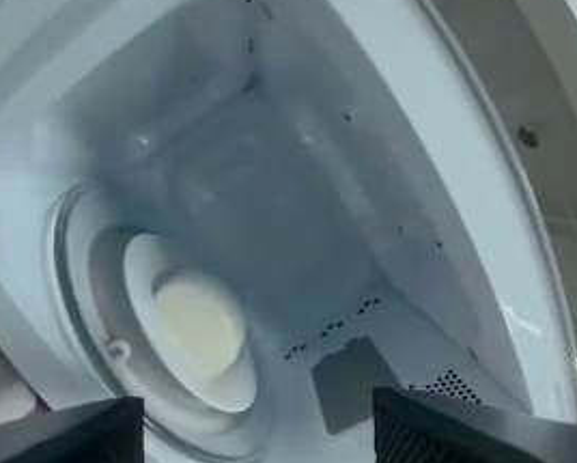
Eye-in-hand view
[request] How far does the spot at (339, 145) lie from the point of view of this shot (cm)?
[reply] 28.4 centimetres
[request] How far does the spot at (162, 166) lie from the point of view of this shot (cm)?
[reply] 35.0 centimetres
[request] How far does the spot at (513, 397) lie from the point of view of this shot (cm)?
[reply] 16.2 centimetres
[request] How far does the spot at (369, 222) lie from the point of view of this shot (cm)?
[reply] 33.4 centimetres
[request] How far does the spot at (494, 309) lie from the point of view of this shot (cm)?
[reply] 14.0 centimetres
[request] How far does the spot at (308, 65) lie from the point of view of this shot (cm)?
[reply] 19.5 centimetres
